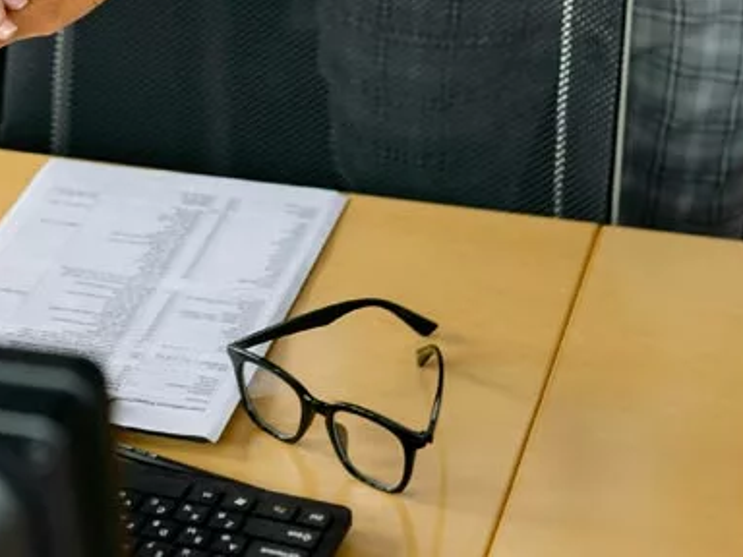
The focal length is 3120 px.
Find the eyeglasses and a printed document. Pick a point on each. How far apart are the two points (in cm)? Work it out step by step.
Eyeglasses: pixel (343, 422), depth ≈ 177.0 cm
Printed document: pixel (142, 283), depth ≈ 192.0 cm
Difference across the image ≈ 12.4 cm
Depth difference = 192.0 − 177.0 = 15.0 cm
Straight-line distance = √(difference across the image² + depth difference²) = √(12.4² + 15.0²) = 19.5 cm
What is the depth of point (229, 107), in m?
2.21
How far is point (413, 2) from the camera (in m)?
2.15
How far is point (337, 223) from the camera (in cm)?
199.1
